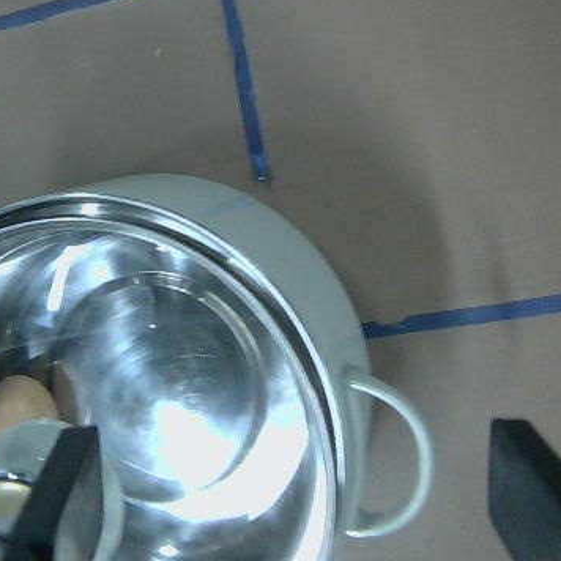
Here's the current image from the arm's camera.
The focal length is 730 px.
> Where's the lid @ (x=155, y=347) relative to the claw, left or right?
Left.
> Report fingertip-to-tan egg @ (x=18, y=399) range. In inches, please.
11.5 inches.
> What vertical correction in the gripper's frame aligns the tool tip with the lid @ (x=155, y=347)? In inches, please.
2.7 inches down.
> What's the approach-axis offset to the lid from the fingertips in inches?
10.5 inches.
